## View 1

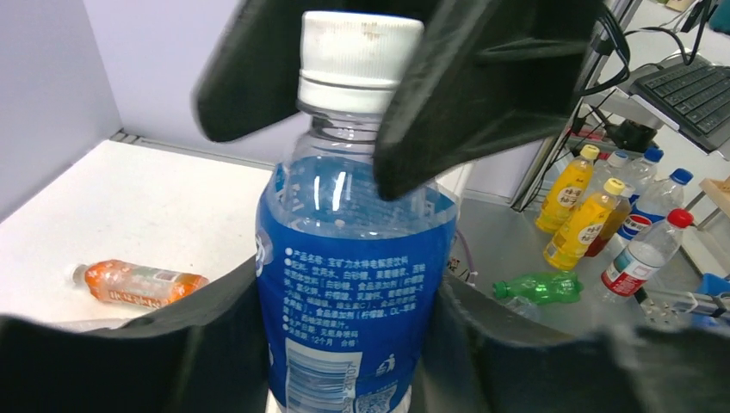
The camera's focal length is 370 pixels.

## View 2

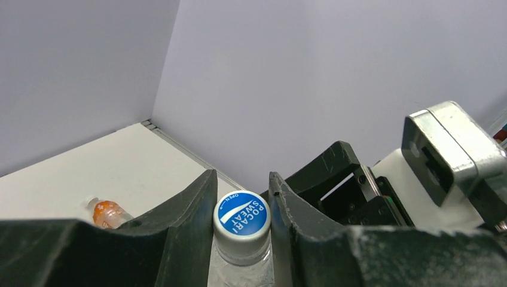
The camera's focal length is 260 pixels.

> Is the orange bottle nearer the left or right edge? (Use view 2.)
left
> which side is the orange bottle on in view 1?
left
